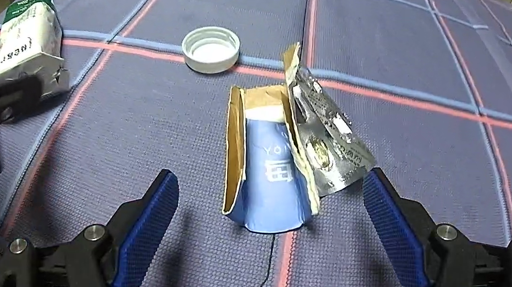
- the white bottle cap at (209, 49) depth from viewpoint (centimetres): 20
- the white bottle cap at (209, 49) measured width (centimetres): 4
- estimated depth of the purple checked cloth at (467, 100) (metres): 0.21
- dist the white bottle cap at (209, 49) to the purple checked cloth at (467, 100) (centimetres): 22
